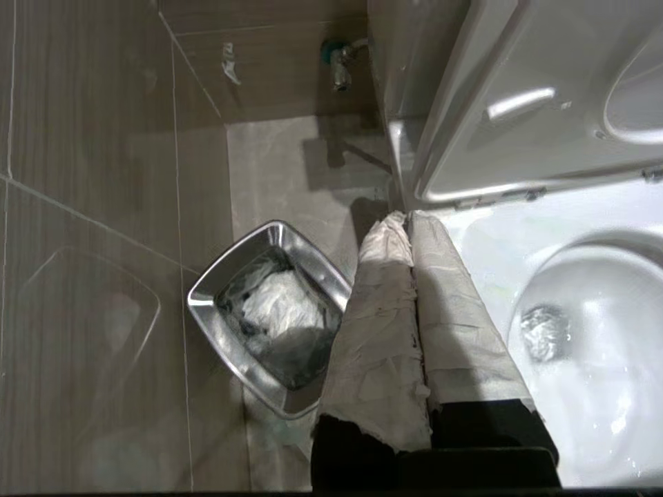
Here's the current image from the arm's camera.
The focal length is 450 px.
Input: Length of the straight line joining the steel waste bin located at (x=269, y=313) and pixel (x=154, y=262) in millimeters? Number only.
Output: 188
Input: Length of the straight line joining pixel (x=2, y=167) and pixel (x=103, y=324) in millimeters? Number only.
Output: 161
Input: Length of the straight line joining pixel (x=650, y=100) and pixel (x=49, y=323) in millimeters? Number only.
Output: 537
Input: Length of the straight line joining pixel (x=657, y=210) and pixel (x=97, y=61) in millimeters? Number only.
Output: 629
